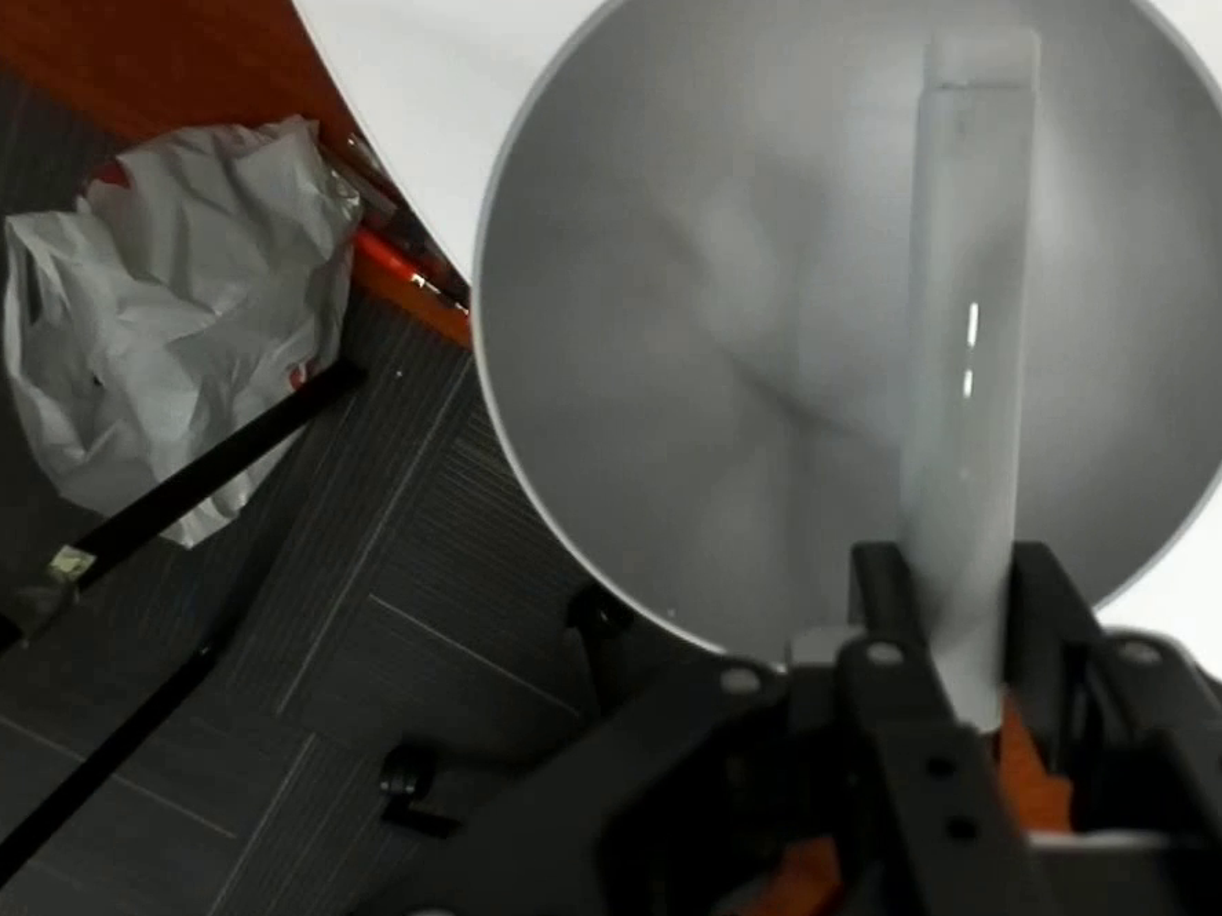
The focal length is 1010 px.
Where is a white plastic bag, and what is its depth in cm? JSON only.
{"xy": [177, 284], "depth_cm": 83.9}
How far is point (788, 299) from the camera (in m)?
0.278
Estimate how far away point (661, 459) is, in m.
0.271
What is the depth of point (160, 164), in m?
0.884
